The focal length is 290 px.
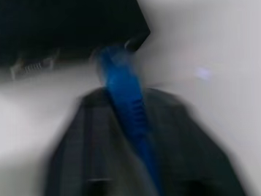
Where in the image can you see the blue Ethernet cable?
(122, 94)

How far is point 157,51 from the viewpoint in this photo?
113 mm

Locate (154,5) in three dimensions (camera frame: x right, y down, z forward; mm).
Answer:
(10, -38, 119)

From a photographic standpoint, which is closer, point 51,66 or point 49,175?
point 49,175

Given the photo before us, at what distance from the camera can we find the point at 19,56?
8.3 centimetres

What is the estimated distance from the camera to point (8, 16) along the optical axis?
0.09 metres

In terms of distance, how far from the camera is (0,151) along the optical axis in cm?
8.4

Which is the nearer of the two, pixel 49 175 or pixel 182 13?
pixel 49 175

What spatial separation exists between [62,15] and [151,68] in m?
0.04

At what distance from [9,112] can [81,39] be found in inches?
1.29

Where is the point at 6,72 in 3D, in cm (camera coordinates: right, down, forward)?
(-4.0, -0.8, 8.9)

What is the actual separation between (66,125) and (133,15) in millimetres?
43

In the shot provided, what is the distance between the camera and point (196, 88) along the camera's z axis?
110 millimetres

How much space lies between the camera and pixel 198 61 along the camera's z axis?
11.5cm

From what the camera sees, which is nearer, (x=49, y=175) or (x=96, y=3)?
(x=49, y=175)

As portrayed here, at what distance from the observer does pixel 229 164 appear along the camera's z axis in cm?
7.1

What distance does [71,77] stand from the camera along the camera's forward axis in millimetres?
96
